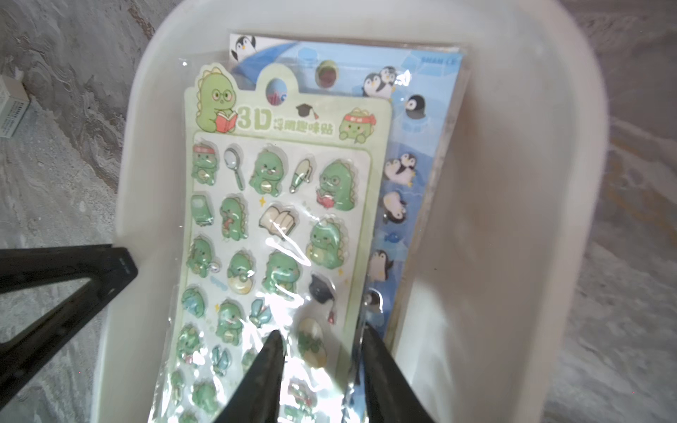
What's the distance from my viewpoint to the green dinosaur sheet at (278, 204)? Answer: 9.9cm
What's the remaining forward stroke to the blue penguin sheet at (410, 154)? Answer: 2.3cm
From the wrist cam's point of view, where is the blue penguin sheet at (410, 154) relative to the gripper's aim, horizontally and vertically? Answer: right by 2.9cm, up by 6.6cm
